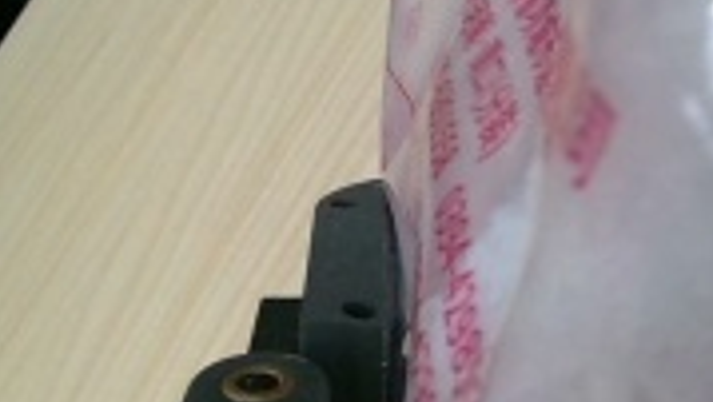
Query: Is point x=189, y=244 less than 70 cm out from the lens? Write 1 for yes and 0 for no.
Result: 1
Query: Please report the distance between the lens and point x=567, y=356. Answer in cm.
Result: 5.8 cm
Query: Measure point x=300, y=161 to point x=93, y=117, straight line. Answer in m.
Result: 0.140 m
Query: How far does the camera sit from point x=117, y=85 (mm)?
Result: 357 mm
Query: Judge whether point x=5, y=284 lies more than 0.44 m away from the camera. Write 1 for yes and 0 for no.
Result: 0
